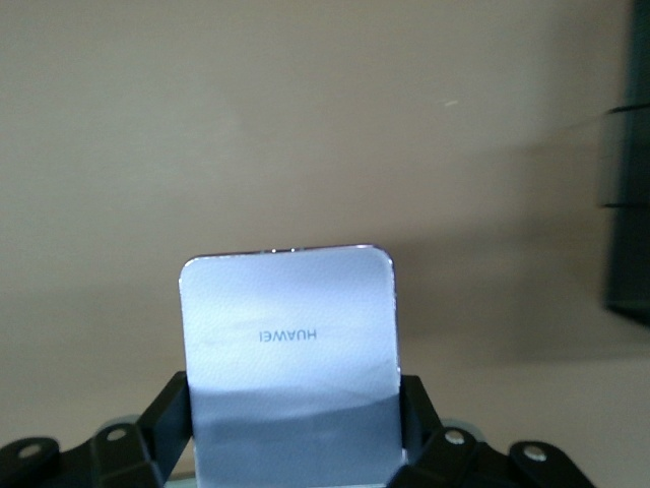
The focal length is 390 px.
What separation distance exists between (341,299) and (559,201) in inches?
12.88

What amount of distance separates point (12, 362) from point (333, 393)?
394 mm

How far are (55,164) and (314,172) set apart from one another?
23.4 cm

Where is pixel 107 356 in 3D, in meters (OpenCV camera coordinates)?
(-0.215, 0.108, 0.380)

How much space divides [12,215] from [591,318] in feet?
1.859

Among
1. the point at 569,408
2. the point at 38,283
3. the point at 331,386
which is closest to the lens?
the point at 331,386

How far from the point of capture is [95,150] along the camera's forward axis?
351mm

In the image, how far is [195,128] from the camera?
1.152 ft

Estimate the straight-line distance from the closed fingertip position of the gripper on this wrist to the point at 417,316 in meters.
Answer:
0.246

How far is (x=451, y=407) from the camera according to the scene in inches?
15.95

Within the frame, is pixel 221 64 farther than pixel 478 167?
No

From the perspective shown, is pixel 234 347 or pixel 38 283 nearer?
pixel 234 347

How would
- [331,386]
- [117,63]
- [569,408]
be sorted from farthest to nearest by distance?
[569,408] → [117,63] → [331,386]

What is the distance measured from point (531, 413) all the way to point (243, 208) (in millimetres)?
363

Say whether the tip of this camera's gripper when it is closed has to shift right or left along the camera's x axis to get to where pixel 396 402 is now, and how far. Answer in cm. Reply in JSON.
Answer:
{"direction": "right", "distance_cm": 3.5}

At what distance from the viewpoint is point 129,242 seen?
0.364 meters

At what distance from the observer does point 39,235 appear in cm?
36.0

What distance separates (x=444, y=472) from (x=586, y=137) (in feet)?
1.249

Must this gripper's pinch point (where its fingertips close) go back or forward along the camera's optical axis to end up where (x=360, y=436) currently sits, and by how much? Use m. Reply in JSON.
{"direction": "back", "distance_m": 0.025}

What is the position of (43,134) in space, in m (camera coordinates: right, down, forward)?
(-0.253, -0.099, 0.347)

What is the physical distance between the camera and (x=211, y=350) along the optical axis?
140 mm

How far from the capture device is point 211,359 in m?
0.140

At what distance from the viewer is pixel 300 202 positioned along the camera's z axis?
1.198 ft

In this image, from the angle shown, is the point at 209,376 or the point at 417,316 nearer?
the point at 209,376

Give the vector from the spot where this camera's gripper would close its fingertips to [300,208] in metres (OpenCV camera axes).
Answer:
(-0.015, -0.094, 0.202)

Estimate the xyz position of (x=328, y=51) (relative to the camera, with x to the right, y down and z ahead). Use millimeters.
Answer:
(1, -172, 346)

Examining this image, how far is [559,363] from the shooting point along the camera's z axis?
0.402 meters
